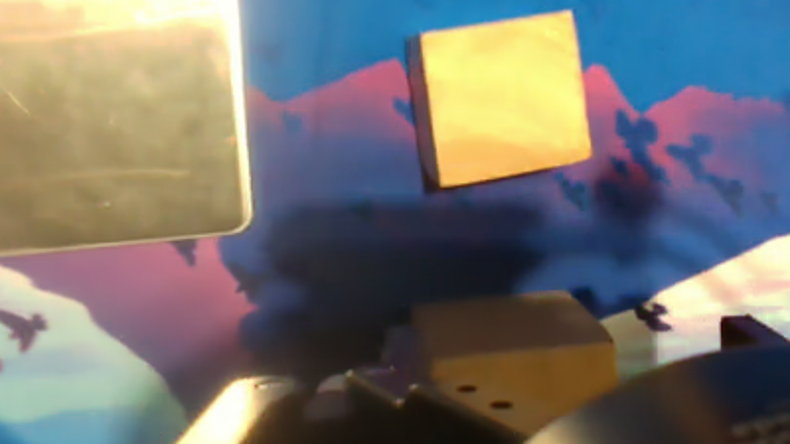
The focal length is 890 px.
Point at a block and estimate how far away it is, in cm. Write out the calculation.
Pixel: (494, 72)
Edges: (487, 25), (511, 175)
Size in the image = sqrt((511 - 487)^2 + (175 - 25)^2) = 152 px
Actual size ≈ 4.7 cm
Depth = focal length * actual size / size in the image = 890 * 4.7 / 152 = 27.5 cm
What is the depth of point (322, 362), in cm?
32.7
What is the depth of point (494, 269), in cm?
33.3
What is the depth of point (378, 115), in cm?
32.2
